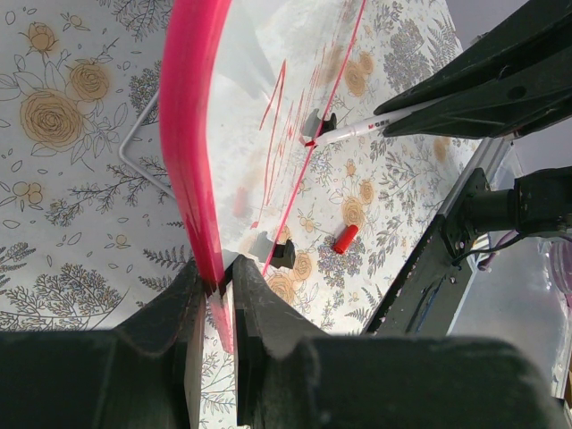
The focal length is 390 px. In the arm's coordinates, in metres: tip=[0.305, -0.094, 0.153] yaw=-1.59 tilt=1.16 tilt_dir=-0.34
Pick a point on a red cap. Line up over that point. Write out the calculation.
Red cap: pixel (346, 237)
Going straight down, the gripper lands at: (104, 276)
Offset right in the picture ≈ 0.259 m
Offset up in the picture ≈ 0.048 m
Picture right, in the arm's axes = (cos(yaw), sin(yaw)) = (cos(-1.59), sin(-1.59)) = (-0.019, -1.000)
Picture up, in the arm's axes = (-sin(yaw), cos(yaw)) = (1.000, -0.019)
Move = offset right × picture right + offset up × picture up = 0.259 × (-0.019, -1.000) + 0.048 × (1.000, -0.019) = (0.043, -0.260) m
New position = tip + move = (0.305, -0.094) + (0.043, -0.260) = (0.348, -0.354) m
Distance to move = √(0.043² + (-0.260)²) = 0.264 m
Lined up to begin with (within 0.02 m)? 0.264 ≥ 0.02, so no
